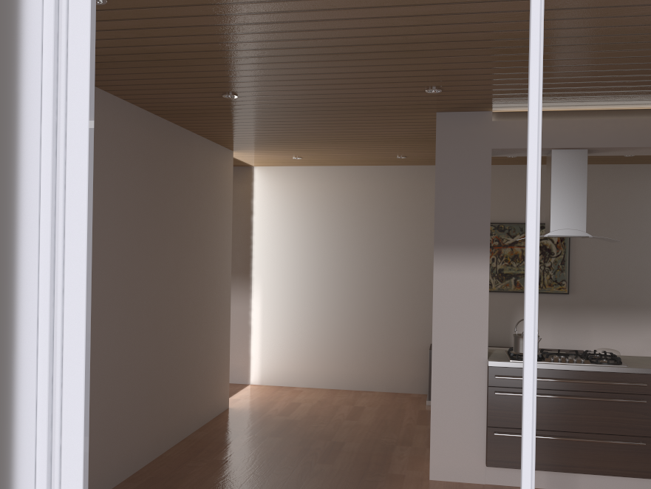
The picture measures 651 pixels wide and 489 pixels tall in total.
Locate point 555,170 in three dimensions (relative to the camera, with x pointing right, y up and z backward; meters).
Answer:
(1.66, 0.53, -4.73)

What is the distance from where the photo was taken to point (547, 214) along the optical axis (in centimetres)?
488

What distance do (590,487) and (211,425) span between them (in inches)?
132

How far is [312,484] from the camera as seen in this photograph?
183 inches

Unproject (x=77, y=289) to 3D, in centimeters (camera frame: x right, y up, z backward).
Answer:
(-60, -11, -159)

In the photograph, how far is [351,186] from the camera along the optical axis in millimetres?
7904

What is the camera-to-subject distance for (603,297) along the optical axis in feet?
24.1

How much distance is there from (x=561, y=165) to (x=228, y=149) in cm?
342

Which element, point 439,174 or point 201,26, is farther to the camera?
point 439,174

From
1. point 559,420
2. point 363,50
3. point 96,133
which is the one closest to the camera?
point 363,50

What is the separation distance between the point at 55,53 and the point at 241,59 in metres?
2.07

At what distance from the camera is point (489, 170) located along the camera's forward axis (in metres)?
4.74

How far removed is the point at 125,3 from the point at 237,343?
19.1 feet

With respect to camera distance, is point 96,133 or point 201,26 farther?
point 96,133

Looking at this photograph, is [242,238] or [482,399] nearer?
[482,399]

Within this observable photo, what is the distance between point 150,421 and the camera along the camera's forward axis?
200 inches

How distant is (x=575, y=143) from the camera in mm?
4631

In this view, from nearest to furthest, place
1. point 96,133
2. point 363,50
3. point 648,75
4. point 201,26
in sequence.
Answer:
1. point 201,26
2. point 363,50
3. point 648,75
4. point 96,133

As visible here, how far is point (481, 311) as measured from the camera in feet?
15.5

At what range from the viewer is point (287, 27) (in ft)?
10.0

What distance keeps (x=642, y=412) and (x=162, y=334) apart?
361 centimetres

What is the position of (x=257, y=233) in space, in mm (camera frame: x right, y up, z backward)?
(-841, 136, -8119)

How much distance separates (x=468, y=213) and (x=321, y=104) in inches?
51.7
